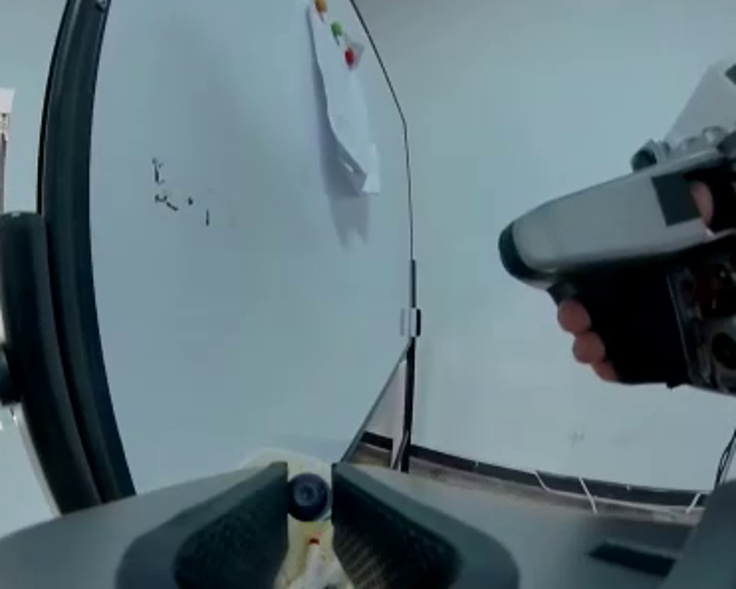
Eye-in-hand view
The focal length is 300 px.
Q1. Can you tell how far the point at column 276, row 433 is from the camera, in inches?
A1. approx. 9.4 inches

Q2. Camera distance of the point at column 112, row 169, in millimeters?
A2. approx. 100 millimeters

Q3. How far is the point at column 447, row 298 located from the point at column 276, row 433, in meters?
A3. approx. 1.328 meters

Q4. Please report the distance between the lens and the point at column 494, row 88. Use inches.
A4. approx. 50.7 inches

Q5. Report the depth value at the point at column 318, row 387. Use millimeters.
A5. approx. 330 millimeters

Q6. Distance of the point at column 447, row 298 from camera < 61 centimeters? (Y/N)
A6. N

